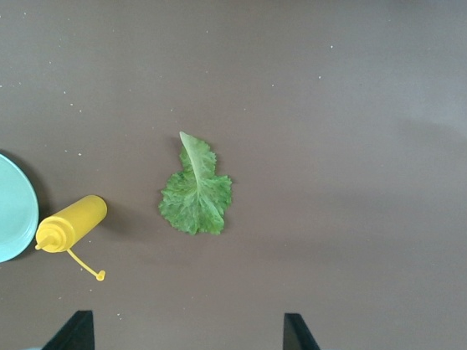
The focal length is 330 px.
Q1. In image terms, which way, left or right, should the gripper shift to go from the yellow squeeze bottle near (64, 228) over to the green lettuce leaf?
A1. right

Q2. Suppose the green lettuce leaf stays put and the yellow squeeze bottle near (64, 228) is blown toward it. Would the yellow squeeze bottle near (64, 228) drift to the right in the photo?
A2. yes

